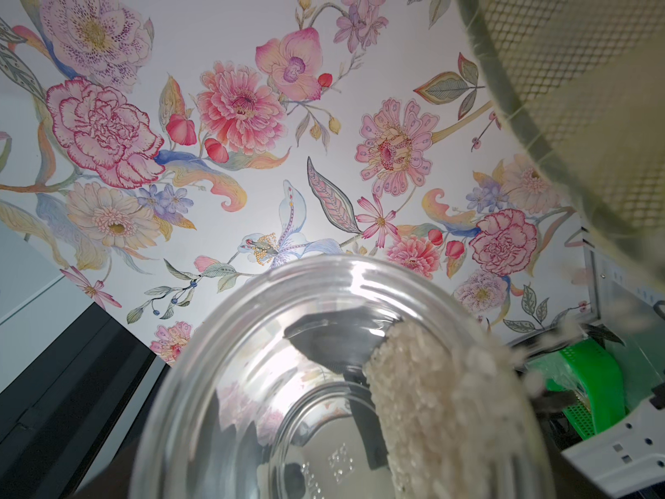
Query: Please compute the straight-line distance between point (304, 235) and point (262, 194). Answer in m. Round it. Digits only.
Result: 0.11
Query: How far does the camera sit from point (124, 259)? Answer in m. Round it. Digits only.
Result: 0.55
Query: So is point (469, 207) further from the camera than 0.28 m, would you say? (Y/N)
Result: Y
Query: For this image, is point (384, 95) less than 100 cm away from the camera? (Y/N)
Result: Y
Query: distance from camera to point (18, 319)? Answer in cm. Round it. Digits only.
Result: 135
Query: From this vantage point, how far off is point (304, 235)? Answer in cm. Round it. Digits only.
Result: 54
